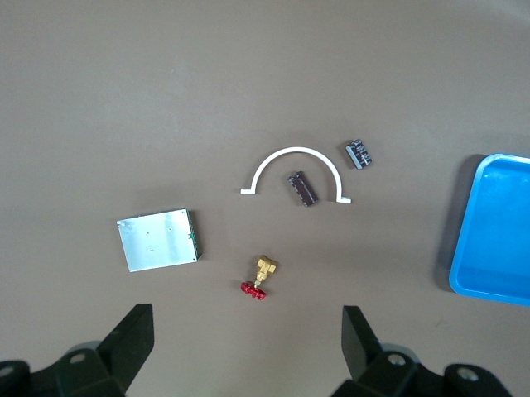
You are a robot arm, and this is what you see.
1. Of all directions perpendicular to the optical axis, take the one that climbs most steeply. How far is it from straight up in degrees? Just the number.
82
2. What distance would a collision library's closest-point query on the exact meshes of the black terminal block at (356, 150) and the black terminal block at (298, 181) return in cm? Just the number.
8.3
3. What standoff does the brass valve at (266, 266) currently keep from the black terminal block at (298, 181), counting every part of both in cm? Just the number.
12.2
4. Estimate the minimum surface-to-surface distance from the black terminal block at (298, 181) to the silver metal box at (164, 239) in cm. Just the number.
18.5
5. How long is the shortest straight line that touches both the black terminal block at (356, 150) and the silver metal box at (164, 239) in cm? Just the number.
29.7
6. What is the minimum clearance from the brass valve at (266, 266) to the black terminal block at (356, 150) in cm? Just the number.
22.8
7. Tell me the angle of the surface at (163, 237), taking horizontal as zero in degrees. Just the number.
1
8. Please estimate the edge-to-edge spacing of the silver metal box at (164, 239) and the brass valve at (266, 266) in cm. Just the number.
10.8
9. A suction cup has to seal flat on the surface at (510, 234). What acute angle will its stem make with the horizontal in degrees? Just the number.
89
